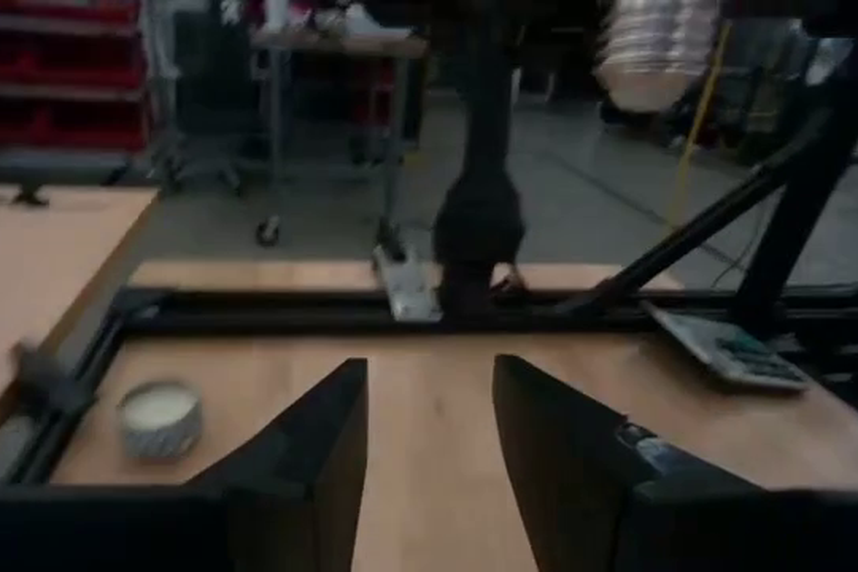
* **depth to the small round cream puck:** 43.7 cm
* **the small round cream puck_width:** 6.4 cm
